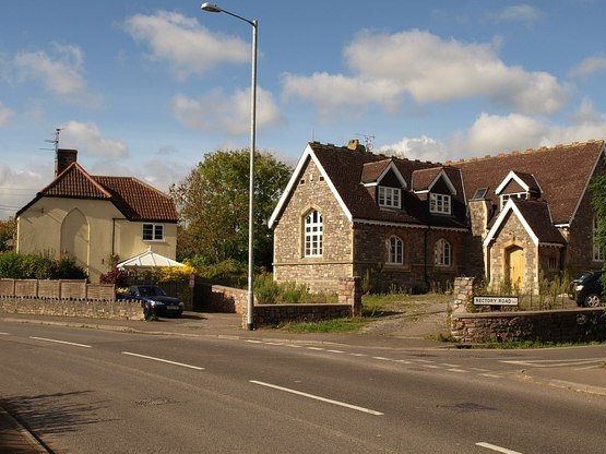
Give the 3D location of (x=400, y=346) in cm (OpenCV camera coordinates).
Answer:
(272, 334, 2027)

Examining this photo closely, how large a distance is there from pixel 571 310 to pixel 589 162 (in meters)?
20.3

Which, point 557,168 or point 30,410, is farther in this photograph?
point 557,168

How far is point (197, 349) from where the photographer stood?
18.5 m

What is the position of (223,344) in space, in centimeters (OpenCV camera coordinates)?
(-224, 330, 2047)

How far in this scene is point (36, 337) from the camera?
21939mm

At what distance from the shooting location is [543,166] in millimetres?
42977

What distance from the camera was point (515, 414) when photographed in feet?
32.4

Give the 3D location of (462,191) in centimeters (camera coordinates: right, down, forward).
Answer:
(991, -221, 4512)

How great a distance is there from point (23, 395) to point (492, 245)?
31556 mm

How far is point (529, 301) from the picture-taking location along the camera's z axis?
2630 cm

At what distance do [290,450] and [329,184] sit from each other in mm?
32223

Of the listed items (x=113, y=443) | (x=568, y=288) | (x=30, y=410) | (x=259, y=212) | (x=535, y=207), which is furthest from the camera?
(x=259, y=212)

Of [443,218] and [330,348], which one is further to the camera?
[443,218]

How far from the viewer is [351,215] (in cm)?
3766

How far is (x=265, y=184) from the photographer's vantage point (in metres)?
66.2

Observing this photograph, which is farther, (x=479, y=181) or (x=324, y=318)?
(x=479, y=181)

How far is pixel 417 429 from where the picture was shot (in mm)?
8681

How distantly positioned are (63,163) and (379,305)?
107 feet

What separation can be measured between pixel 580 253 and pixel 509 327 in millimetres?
19066

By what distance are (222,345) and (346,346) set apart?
3.48 metres

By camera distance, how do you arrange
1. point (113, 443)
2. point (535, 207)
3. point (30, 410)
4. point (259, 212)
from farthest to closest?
point (259, 212) → point (535, 207) → point (30, 410) → point (113, 443)

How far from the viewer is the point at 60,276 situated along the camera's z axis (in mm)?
43862
